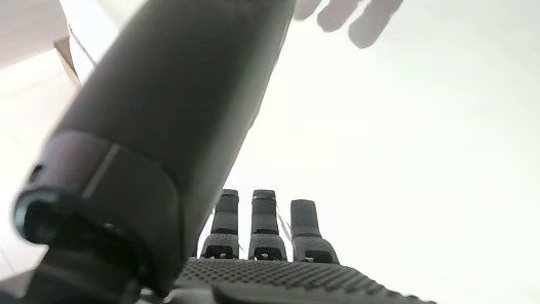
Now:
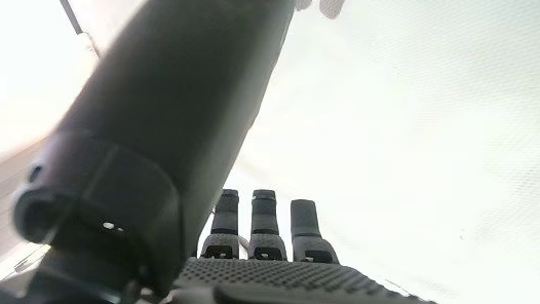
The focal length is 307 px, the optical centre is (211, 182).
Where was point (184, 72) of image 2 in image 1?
on the gripper
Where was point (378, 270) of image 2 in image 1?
[249, 172]
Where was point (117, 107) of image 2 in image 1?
on the gripper
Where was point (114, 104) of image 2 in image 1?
on the gripper
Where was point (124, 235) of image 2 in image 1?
on the gripper
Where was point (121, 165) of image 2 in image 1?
on the gripper
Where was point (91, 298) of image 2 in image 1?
on the gripper
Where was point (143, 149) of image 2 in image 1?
on the gripper
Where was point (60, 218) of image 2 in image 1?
on the gripper
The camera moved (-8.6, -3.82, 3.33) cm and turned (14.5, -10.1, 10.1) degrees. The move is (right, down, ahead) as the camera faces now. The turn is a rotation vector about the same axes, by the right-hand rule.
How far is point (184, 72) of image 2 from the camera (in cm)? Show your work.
In image 1: it moves with the camera, so can't triangulate
Depth by eye ≈ 5.8 cm
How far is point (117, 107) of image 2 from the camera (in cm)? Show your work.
In image 1: it moves with the camera, so can't triangulate
Depth by eye ≈ 5.3 cm
